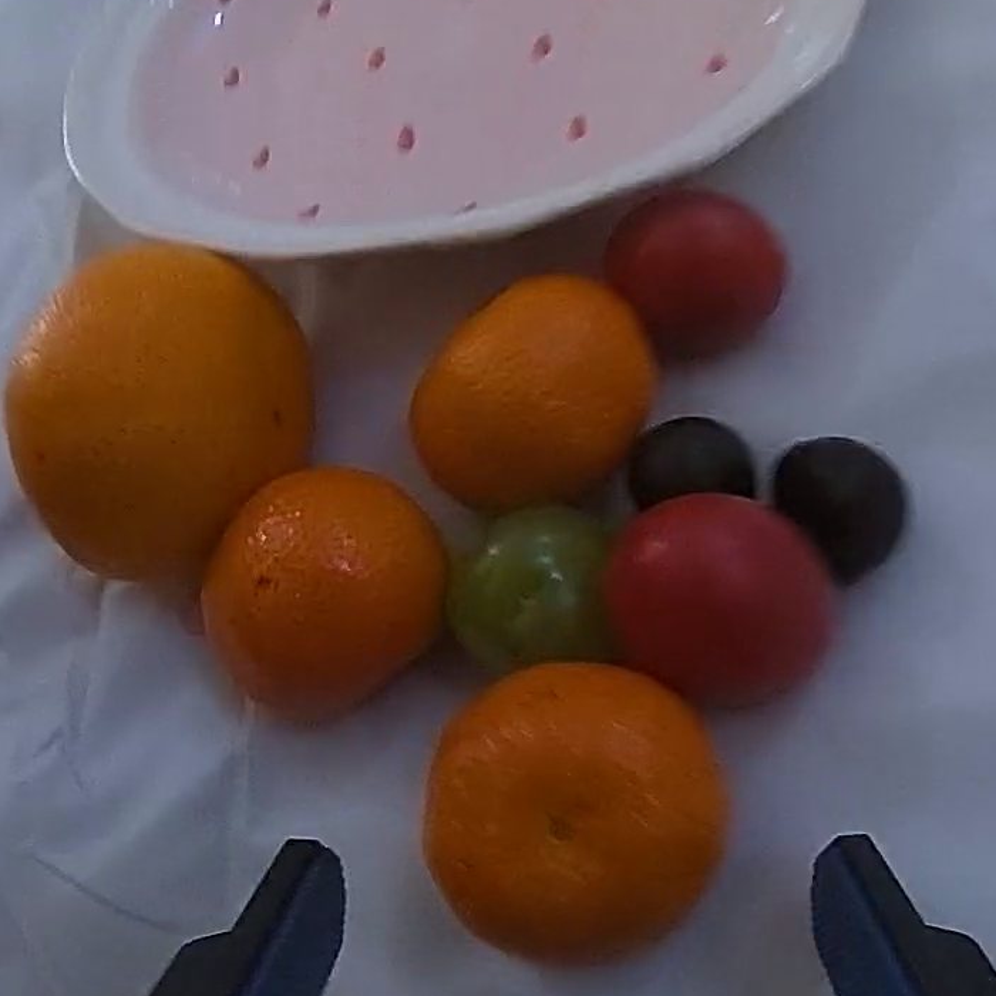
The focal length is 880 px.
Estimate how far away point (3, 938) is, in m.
0.14
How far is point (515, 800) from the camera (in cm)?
11.1
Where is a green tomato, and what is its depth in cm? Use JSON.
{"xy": [532, 584], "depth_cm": 13.2}
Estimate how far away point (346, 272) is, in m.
0.17
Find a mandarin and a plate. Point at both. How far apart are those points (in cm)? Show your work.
Mandarin: pixel (575, 808), depth ≈ 10.9 cm
Plate: pixel (800, 54), depth ≈ 14.9 cm
Difference across the image ≈ 14.8 cm
Depth difference = 14.9 − 10.9 = 4.0 cm
Distance = √(difference across the image² + depth difference²) = √(14.8² + 4.0²) = 15.3 cm
